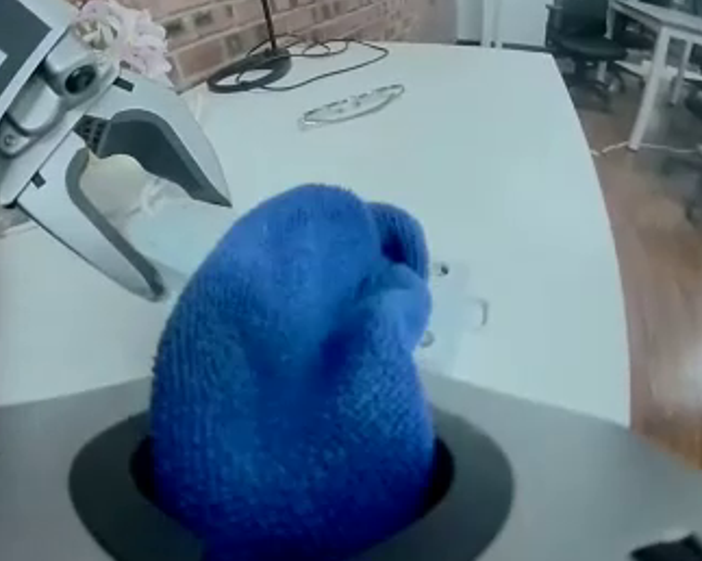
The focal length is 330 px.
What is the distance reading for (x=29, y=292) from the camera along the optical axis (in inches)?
7.44

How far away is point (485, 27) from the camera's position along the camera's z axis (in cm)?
260.2

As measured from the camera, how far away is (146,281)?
6.29 inches

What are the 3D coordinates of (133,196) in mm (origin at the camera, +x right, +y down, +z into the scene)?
(-203, -70, 258)

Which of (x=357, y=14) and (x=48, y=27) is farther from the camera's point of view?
(x=357, y=14)

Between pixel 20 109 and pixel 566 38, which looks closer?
pixel 20 109

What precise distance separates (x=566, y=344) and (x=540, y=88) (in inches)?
15.35

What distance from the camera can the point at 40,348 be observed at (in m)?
0.162

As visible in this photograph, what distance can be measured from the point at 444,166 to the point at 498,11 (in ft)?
11.770

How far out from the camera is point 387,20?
117.9 cm

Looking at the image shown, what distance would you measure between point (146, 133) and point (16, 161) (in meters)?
0.079

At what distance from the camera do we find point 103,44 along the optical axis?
0.223 meters

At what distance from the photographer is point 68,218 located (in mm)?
127

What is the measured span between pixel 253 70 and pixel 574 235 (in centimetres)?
55.9

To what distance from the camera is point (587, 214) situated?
0.218m

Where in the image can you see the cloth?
[294, 372]

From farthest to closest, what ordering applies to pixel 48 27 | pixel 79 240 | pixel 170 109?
pixel 170 109 → pixel 79 240 → pixel 48 27

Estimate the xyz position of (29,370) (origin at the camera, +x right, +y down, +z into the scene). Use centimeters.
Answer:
(-19.3, 7.1, 15.2)
